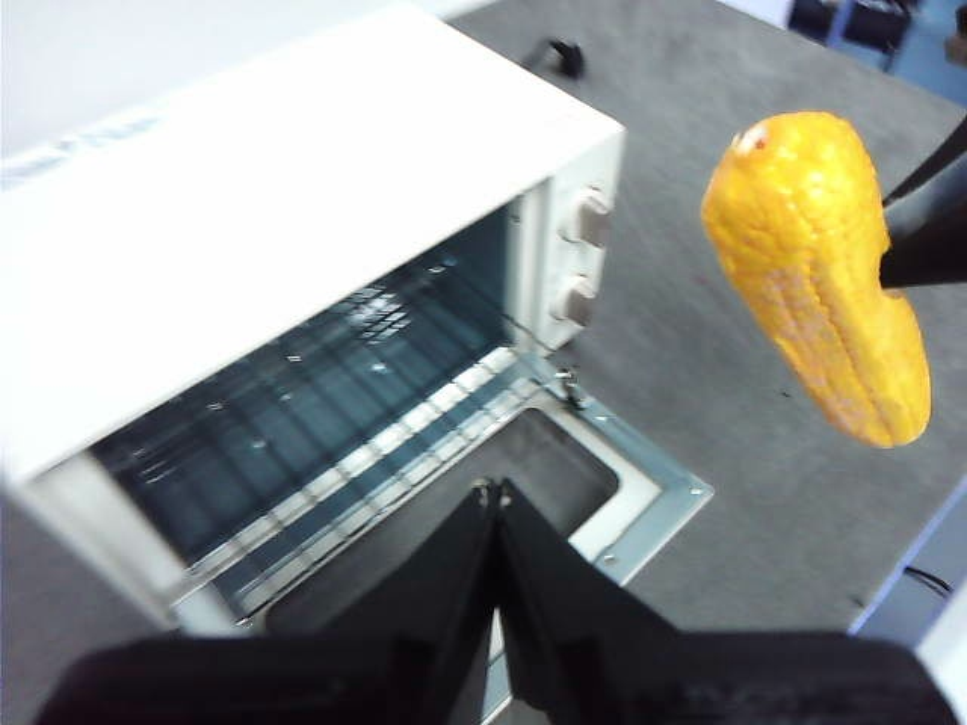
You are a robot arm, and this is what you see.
pointing line of jaws within 40 mm of the oven near (301, 256) -> No
